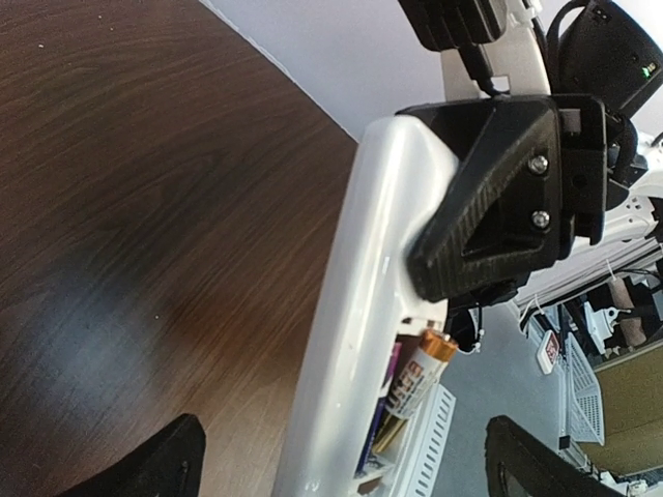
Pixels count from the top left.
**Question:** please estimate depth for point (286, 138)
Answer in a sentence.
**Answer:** Point (286, 138) sits 17.5 inches from the camera.

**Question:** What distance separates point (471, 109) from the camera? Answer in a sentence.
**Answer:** Point (471, 109) sits 4.8 inches from the camera.

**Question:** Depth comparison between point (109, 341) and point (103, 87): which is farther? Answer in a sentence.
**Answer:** Given point (109, 341) and point (103, 87), the farther one from the lens is point (103, 87).

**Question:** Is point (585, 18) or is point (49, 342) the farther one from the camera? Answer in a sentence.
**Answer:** Out of point (585, 18) and point (49, 342), the one further from the camera is point (49, 342).

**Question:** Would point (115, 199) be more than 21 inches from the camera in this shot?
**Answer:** no

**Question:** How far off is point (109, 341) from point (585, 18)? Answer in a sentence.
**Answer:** The estimated distance from point (109, 341) to point (585, 18) is 14.6 inches.

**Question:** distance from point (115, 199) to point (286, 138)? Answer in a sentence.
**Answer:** The distance separating point (115, 199) and point (286, 138) is roughly 9.8 inches.

